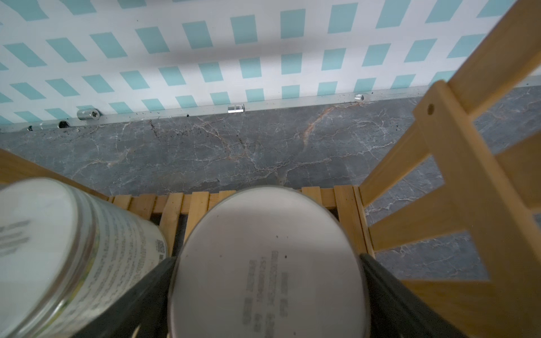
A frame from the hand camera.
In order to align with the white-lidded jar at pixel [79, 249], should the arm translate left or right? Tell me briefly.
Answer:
It's left for the white-lidded jar at pixel [79, 249].
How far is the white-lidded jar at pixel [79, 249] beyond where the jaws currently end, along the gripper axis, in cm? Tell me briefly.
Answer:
It's 1.0 cm.
